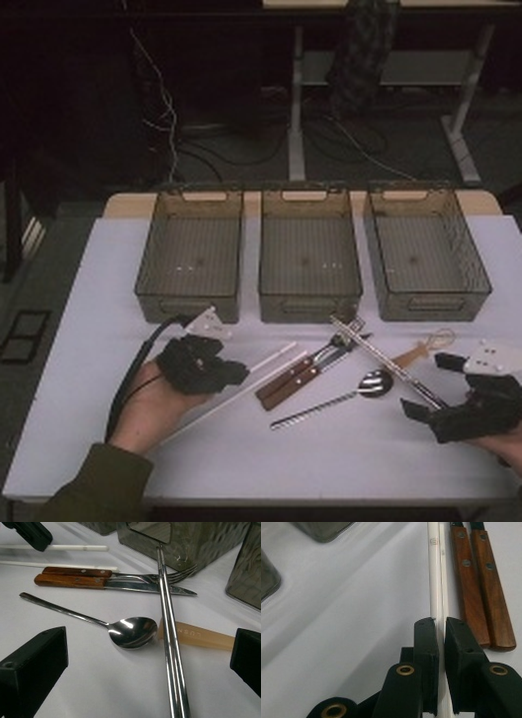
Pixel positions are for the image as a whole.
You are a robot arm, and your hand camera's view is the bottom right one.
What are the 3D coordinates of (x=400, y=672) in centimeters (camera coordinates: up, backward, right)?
(-1.6, -6.6, 0.3)

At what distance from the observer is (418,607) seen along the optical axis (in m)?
0.146

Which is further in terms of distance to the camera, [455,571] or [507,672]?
[455,571]

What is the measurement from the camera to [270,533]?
167 millimetres

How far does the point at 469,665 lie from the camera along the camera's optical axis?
6.8cm

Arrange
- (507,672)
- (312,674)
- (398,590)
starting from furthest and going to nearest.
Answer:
1. (398,590)
2. (312,674)
3. (507,672)

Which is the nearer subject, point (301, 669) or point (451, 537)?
point (301, 669)

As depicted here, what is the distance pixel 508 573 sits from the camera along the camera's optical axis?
6.25 inches

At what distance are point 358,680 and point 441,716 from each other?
56 millimetres

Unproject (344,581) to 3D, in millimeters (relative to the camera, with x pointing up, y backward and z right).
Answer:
(27, -153, -31)

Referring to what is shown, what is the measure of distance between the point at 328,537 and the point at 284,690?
0.106m

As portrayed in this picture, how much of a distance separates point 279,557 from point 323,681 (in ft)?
0.307

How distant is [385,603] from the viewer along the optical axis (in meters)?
0.146

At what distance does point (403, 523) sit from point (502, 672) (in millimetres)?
149

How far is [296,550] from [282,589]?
33mm

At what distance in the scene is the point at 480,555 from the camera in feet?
0.497

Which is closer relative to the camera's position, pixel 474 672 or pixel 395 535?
pixel 474 672

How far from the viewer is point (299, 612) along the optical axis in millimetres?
143

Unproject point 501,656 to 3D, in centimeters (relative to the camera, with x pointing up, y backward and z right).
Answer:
(-2.4, -13.3, 7.2)

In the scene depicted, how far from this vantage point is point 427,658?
7.0 cm

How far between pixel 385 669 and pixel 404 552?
0.089 meters

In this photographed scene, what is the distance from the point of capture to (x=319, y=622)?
14.1cm

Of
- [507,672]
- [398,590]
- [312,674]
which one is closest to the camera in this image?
[507,672]
